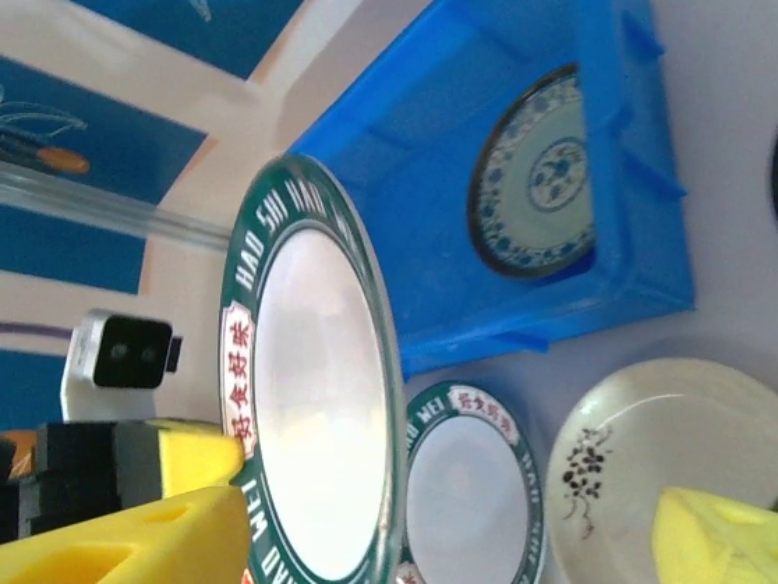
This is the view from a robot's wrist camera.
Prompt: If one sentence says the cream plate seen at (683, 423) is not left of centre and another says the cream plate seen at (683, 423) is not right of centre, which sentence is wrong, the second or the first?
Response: the second

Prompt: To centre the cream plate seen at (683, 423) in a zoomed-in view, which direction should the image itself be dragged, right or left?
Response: left

